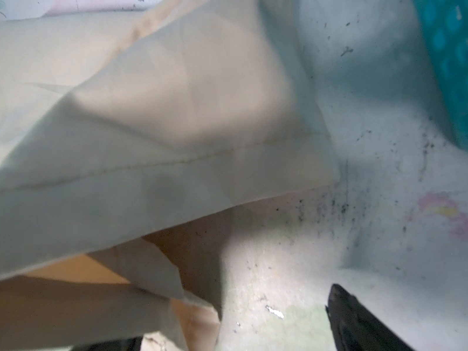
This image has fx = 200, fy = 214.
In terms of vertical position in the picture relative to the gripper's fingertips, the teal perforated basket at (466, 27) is further up.
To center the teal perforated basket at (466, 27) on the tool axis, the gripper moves 8.3 cm right and 10.2 cm up.
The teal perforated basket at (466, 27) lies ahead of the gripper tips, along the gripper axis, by 2.2 cm.
